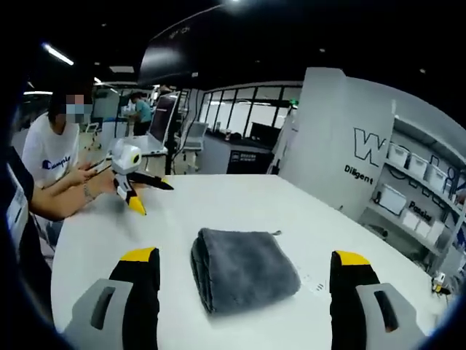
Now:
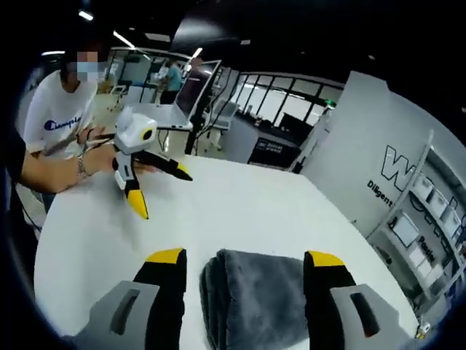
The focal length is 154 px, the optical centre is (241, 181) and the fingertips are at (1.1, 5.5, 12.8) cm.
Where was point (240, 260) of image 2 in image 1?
[215, 234]
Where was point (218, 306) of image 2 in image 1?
[204, 271]
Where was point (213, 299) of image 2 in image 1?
[201, 267]
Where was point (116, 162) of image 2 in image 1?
[117, 181]
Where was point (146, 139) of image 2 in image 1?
[136, 162]
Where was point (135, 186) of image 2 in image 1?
[134, 194]
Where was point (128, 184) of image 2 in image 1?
[128, 193]
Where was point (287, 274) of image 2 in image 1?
[258, 243]
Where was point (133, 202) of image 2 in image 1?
[133, 205]
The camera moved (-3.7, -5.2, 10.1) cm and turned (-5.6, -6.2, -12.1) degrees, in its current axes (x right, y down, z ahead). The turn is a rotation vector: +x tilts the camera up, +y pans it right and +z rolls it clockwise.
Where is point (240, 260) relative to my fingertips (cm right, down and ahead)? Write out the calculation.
Same point in image 1: (215, 234)
Lens distortion: too large to triangulate
Estimated depth ≈ 21.7 cm
Right of the camera ≈ -0.2 cm
Down from the camera ≈ 12.1 cm
From the fingertips = (right, down, depth) - fingertips = (-0.2, 12.1, 21.7) - (1.1, 5.5, 12.8) = (-1.3, 6.6, 8.9) cm
If I closed now, would that point be between the fingertips? no
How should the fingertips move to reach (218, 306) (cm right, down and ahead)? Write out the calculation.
Same point in image 1: (204, 271)
Lens distortion: too large to triangulate
Estimated depth ≈ 16.1 cm
Right of the camera ≈ -3.3 cm
Down from the camera ≈ 17.3 cm
From the fingertips = (right, down, depth) - fingertips = (-3.3, 17.3, 16.1) - (1.1, 5.5, 12.8) = (-4.4, 11.8, 3.3) cm
If I closed now, would that point be between the fingertips? no
